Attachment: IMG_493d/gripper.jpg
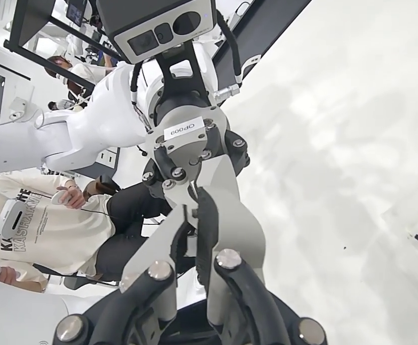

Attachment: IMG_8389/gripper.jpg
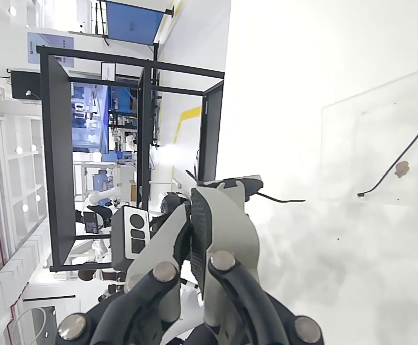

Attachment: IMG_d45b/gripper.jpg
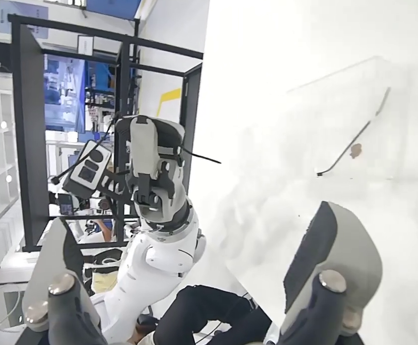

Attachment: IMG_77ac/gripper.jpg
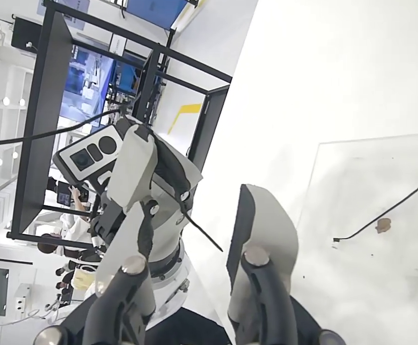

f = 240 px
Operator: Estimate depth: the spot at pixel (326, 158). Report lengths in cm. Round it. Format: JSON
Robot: {"result_cm": 28}
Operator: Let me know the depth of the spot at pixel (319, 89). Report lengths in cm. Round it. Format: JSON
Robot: {"result_cm": 32}
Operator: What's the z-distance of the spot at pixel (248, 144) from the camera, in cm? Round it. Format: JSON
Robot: {"result_cm": 43}
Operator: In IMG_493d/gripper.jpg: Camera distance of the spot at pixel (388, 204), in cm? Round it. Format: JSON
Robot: {"result_cm": 21}
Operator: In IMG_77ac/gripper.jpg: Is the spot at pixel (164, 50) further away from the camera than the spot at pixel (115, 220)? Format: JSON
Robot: {"result": true}
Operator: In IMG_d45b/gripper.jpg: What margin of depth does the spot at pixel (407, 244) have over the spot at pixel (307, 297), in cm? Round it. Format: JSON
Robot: {"result_cm": 12}
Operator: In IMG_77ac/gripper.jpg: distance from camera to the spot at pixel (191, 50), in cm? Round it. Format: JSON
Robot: {"result_cm": 294}
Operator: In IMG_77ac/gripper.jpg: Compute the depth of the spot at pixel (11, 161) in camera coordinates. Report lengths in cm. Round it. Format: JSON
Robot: {"result_cm": 397}
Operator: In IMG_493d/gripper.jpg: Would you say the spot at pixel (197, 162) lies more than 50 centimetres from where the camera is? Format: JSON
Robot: {"result": false}
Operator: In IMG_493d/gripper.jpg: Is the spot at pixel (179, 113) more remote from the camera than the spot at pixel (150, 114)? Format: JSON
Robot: {"result": false}
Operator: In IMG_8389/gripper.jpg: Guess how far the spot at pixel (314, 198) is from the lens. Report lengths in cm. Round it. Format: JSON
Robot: {"result_cm": 31}
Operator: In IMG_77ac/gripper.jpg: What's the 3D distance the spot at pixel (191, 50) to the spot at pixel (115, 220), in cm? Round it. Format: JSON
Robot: {"result_cm": 314}
